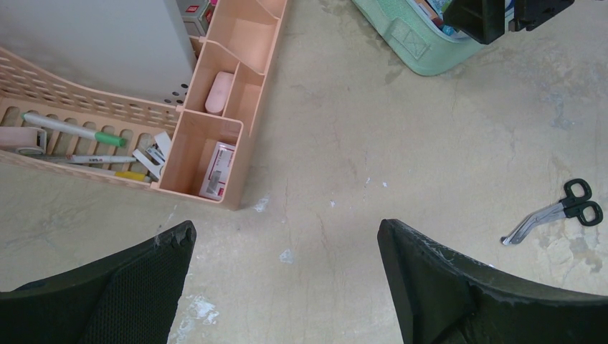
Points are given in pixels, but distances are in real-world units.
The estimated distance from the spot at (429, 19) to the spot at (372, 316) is thirty-five centimetres.
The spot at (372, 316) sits thirty-six centimetres from the camera.
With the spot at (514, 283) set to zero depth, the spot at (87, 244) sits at twenty-eight centimetres.
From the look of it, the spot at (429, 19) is thirty-five centimetres from the camera.
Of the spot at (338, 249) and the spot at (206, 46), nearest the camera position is the spot at (206, 46).
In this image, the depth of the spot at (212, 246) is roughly thirty-six centimetres.
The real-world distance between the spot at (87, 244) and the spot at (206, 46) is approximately twenty-seven centimetres.
